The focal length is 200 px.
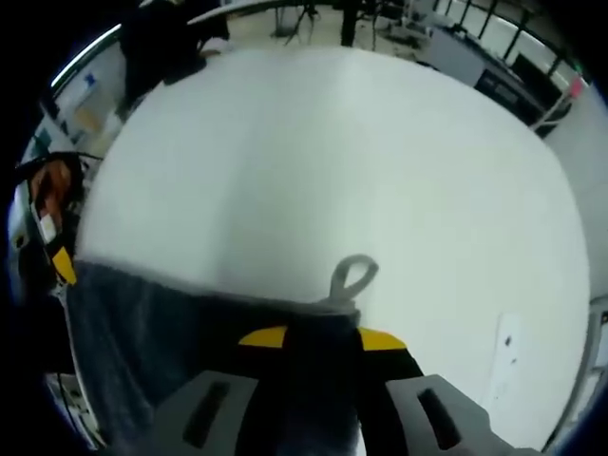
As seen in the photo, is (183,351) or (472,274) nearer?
(183,351)

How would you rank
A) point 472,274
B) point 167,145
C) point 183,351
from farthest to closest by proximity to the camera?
point 167,145, point 472,274, point 183,351

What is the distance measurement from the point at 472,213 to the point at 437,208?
46mm

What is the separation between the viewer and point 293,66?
0.221m

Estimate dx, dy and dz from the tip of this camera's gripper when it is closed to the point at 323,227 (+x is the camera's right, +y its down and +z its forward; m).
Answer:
(-0.006, -0.062, 0.015)

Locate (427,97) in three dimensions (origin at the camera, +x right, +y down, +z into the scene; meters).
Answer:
(0.163, -0.203, 0.208)

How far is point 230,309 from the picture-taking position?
116 mm

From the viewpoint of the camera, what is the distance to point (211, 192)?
151 mm

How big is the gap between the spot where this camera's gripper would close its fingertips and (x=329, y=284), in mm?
24

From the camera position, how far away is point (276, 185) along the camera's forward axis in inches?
6.02

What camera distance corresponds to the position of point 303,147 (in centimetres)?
16.5

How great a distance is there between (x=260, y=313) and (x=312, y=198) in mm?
90

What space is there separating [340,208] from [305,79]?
7.78 inches

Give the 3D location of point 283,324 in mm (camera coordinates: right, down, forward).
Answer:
(-20, 53, 113)

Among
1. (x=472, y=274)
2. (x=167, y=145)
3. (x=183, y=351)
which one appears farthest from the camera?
(x=167, y=145)

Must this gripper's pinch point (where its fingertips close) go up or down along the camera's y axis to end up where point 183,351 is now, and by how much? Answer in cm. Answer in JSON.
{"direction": "down", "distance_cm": 2.5}

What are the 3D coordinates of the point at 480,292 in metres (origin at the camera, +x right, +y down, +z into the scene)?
(0.143, 0.048, 0.128)

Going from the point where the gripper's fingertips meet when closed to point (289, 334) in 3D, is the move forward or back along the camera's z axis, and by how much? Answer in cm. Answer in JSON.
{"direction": "back", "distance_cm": 2.4}

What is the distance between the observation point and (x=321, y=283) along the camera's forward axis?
0.430 ft

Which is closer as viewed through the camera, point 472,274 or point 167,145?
point 472,274

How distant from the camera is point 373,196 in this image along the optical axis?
0.498ft

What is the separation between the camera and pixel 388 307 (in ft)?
0.414

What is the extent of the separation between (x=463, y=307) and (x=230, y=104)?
317mm

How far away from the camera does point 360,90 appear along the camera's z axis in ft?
0.654

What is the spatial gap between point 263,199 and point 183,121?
178 mm

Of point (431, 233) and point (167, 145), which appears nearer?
point (431, 233)
